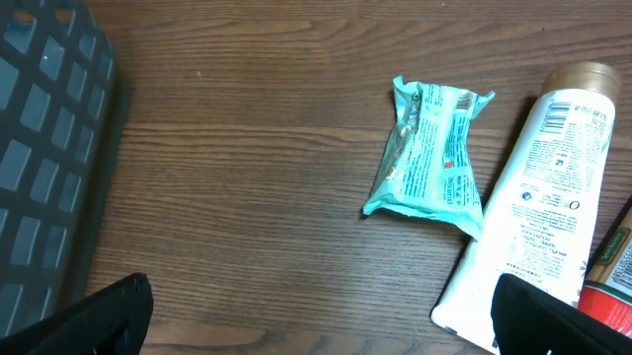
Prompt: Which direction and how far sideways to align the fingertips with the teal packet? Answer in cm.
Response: Right: 8.0 cm.

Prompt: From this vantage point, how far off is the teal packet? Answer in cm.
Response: Approximately 22.9 cm.

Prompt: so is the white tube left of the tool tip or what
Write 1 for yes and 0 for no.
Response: 0

